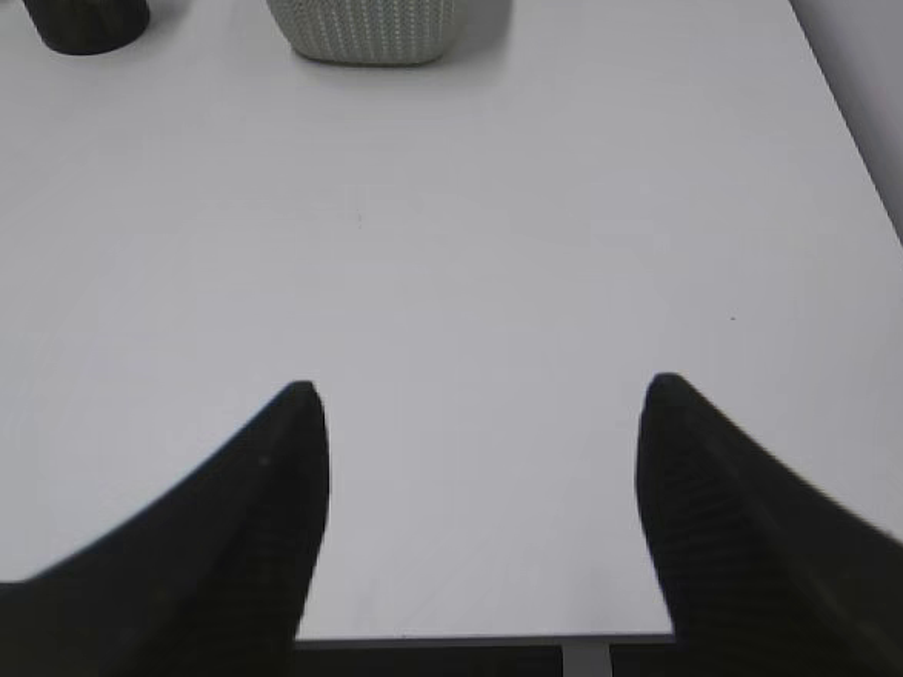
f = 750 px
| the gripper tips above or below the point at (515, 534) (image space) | above |
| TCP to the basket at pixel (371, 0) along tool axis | 41.0 centimeters |
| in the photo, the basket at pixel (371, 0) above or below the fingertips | above |
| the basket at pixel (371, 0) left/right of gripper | left |
